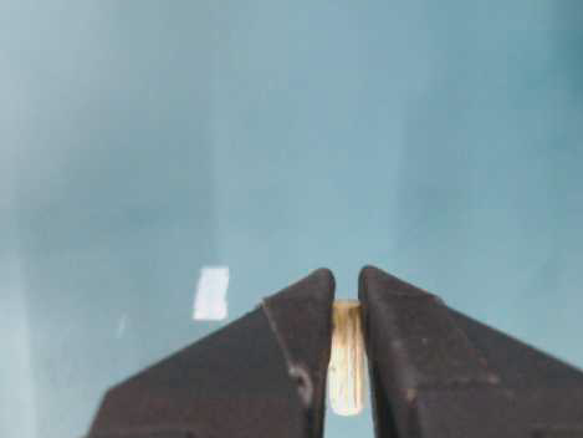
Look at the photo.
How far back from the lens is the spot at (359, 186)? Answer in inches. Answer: approx. 10.3in
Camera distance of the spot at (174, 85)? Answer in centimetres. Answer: approx. 26.0cm
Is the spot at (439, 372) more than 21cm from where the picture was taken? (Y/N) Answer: N
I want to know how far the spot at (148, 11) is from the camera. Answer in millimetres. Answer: approx. 257mm
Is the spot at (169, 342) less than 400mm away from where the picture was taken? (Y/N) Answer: Y
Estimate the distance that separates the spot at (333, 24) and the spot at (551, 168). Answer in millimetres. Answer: approx. 84mm
